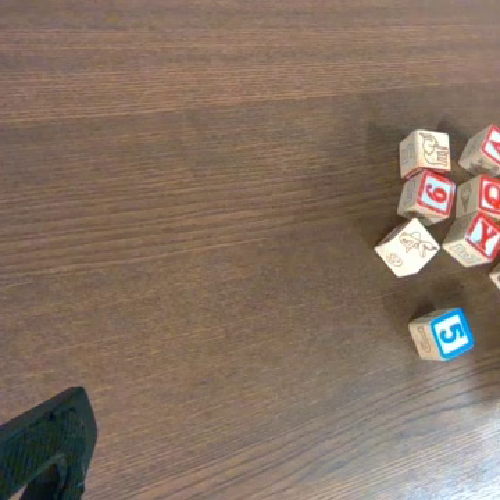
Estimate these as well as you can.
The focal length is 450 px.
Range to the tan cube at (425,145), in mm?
349

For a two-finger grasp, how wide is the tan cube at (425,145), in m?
0.038

